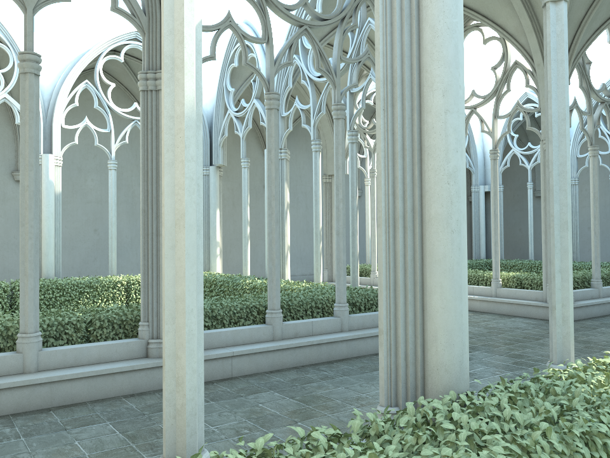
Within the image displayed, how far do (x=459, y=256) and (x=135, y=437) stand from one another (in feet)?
12.0

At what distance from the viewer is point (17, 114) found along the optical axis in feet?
46.5

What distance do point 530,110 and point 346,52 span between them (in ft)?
19.2

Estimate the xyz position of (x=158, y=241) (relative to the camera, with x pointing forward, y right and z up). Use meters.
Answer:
(7.33, -1.90, -0.16)

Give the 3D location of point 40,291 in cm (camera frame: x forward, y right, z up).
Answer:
(1345, -627, -149)

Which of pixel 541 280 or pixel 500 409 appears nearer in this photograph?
pixel 500 409

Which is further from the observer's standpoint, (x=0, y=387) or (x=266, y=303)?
(x=266, y=303)

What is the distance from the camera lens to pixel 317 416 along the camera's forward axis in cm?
591

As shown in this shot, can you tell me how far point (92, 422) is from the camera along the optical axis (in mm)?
5799

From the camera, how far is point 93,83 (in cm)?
1929

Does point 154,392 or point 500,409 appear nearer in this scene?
point 500,409

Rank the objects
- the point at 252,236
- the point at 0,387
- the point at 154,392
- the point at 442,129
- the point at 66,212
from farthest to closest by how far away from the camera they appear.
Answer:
the point at 252,236
the point at 66,212
the point at 154,392
the point at 0,387
the point at 442,129

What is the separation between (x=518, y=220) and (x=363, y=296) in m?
20.5

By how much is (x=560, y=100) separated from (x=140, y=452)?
469cm

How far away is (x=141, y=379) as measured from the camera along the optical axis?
6933 millimetres

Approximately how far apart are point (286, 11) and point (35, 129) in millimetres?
4163

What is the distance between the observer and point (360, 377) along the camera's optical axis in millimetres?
7524

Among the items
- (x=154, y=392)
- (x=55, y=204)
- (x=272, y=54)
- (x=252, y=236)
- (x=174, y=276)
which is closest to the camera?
(x=174, y=276)

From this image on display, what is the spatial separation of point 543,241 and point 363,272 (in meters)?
7.04

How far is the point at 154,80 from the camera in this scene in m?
7.37

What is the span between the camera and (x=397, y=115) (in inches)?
139

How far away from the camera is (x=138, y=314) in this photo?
25.4ft

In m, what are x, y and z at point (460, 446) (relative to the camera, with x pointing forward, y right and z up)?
(2.68, 0.74, -1.04)
